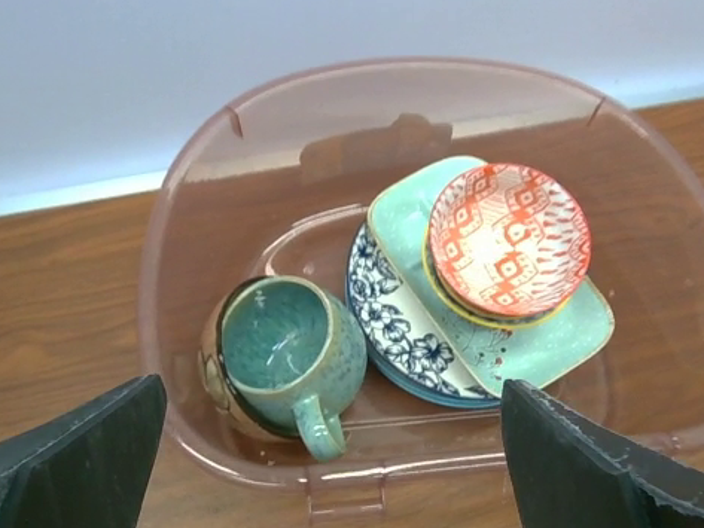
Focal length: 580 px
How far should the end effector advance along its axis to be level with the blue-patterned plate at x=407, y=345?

21.3 cm more.

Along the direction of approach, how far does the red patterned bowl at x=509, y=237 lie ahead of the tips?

Looks like 26.5 cm.

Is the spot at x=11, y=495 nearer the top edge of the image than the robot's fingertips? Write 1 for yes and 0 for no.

0.

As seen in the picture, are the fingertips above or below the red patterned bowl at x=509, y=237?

In the picture, the fingertips are below the red patterned bowl at x=509, y=237.

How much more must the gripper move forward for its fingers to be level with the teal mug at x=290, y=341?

About 19.6 cm, forward only.

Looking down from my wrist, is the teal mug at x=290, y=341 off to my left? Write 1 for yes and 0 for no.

1

